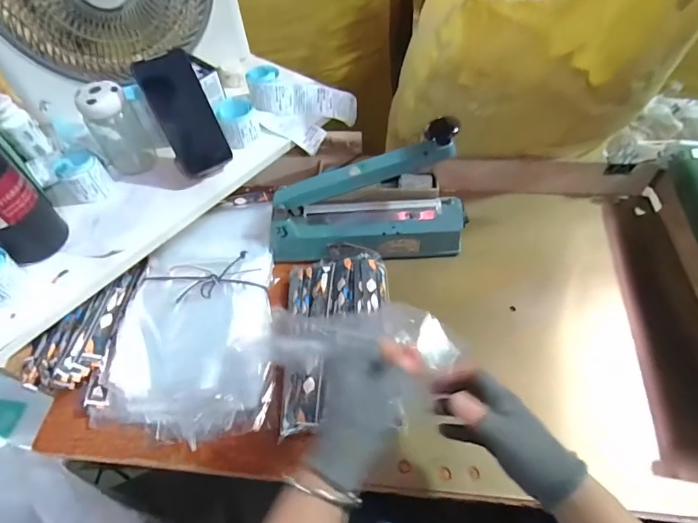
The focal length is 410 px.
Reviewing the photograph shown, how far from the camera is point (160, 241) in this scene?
567 millimetres

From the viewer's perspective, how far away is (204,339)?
1.815 ft

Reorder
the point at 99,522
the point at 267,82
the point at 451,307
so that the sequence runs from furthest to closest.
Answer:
1. the point at 451,307
2. the point at 267,82
3. the point at 99,522

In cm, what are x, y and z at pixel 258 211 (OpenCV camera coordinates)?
(-15.7, -8.5, 69.2)

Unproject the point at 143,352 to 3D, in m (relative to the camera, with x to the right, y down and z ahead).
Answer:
(-0.280, 0.124, 0.543)

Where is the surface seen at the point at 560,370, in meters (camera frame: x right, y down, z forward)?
(0.338, 0.174, 0.662)

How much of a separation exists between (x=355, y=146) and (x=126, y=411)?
534mm

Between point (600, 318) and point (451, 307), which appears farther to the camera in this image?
point (451, 307)

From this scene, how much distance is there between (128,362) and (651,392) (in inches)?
26.89

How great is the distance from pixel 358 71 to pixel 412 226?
2.437 ft

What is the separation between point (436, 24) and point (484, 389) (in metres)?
0.507

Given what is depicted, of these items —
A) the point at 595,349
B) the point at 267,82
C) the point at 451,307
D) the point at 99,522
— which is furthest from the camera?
the point at 451,307

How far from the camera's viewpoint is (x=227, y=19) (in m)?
0.713

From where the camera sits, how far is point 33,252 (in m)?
0.534

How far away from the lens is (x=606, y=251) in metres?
0.672

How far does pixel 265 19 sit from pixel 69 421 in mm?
1017

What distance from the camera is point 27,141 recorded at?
24.27 inches

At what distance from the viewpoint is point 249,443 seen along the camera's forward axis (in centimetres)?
51.2

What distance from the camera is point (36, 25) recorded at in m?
0.582

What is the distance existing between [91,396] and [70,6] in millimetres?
554

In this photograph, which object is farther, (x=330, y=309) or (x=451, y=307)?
(x=451, y=307)

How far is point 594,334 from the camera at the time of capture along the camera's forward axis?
0.618 metres
